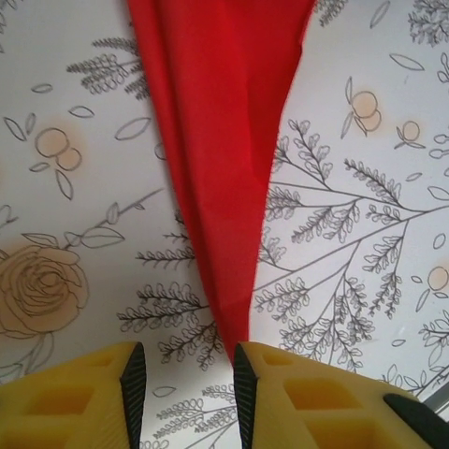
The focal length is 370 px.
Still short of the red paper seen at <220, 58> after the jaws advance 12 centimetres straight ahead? No.
